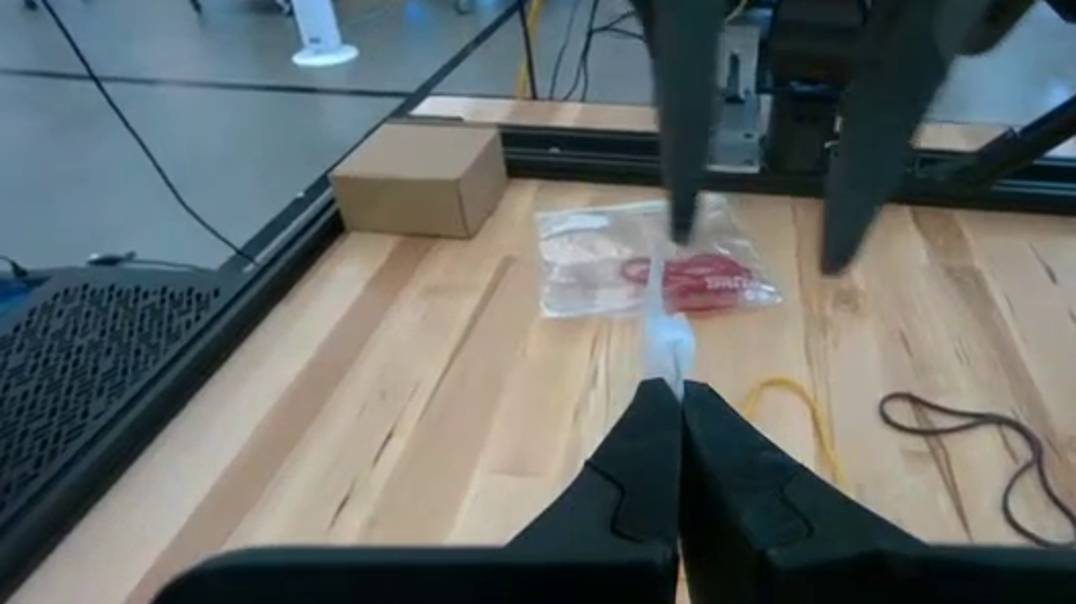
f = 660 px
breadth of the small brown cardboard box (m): 0.137
